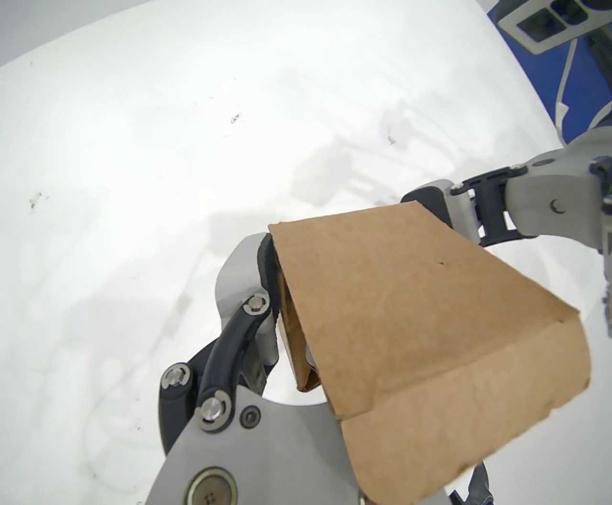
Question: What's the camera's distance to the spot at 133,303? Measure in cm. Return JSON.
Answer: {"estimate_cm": 17}

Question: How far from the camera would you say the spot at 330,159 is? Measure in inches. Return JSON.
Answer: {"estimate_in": 9}

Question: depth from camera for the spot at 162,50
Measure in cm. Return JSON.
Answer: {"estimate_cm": 19}

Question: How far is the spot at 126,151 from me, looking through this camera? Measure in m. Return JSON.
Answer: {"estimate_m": 0.18}

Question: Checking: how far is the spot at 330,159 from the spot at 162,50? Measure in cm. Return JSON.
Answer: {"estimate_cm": 18}

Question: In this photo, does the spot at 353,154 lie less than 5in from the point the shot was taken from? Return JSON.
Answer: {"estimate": false}

